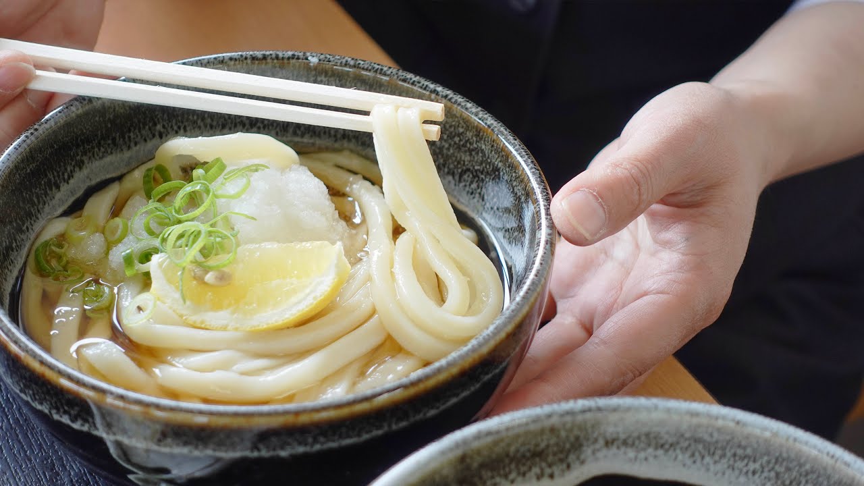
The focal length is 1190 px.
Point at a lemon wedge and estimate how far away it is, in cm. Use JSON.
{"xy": [254, 286], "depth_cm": 35.5}
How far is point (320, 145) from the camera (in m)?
0.436
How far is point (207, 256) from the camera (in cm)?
36.3
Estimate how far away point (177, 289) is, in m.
0.355
